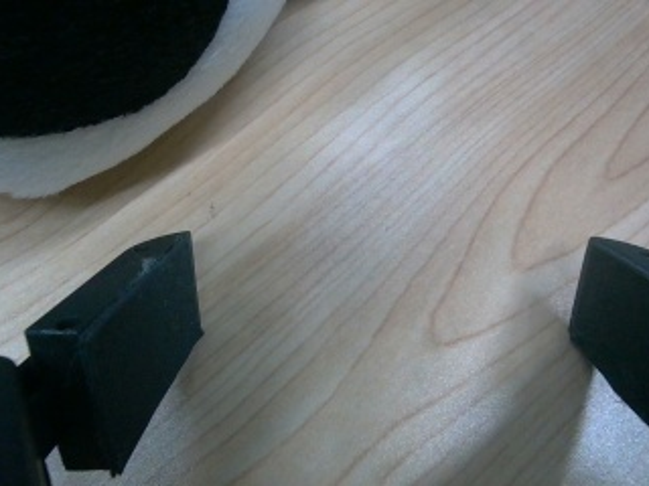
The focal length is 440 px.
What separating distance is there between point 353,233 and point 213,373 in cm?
4.6

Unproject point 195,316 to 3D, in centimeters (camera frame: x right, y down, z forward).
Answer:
(-2.8, 1.6, 9.8)

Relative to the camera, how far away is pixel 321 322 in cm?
10.0

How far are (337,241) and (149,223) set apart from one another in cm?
4.8

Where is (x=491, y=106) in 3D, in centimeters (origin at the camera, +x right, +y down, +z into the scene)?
(4.9, -4.0, 12.6)

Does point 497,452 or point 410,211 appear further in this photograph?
point 410,211

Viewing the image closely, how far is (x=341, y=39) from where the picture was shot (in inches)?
5.53

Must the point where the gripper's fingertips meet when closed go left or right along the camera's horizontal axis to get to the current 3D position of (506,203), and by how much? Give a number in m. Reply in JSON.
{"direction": "right", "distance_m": 0.032}

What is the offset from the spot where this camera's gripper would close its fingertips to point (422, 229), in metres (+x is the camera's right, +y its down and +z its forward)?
(0.010, -0.011, -0.004)

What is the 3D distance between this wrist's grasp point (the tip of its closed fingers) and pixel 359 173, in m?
0.027

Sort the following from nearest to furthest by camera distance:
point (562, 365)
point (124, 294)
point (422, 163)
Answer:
1. point (124, 294)
2. point (562, 365)
3. point (422, 163)

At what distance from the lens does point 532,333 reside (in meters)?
0.097

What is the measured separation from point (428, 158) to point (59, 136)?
0.280ft

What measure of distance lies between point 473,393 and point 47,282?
10.1cm

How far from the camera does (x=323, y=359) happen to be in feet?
0.316

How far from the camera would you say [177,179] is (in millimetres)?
119

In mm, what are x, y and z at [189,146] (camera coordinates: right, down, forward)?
(-37, -27, 123)

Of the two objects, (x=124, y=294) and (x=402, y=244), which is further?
(x=402, y=244)

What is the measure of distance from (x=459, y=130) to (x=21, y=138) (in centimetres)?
10.2

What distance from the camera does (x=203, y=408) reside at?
0.305ft

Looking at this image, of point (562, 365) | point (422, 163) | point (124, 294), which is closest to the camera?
point (124, 294)

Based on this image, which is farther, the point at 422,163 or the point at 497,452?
the point at 422,163

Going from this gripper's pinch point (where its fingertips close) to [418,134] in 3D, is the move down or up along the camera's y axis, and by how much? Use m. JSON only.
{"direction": "up", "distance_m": 0.038}

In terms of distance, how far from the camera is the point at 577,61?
13.3 centimetres

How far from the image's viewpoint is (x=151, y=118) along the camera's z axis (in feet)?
0.307

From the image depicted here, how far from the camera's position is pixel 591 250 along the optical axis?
0.081 meters

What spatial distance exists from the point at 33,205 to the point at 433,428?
0.112 metres
